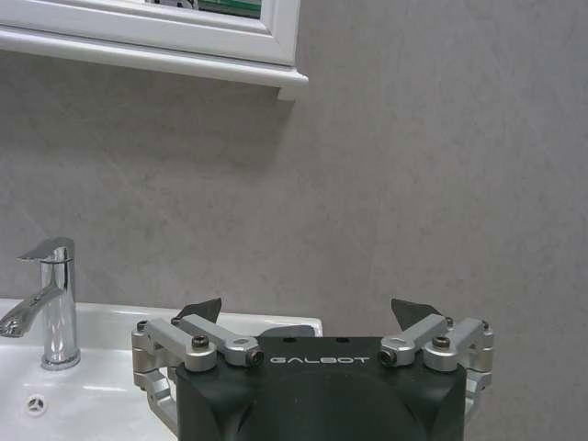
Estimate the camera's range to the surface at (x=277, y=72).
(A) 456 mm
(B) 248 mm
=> (A)
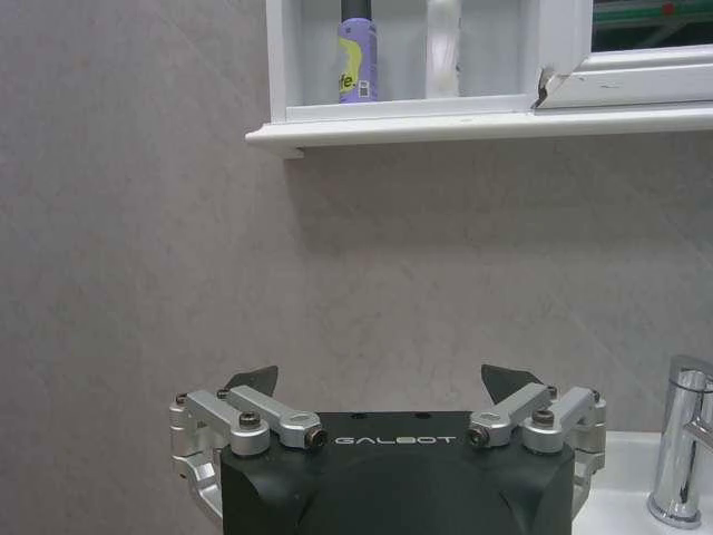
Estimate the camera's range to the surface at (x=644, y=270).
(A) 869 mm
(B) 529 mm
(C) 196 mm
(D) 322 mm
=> (B)
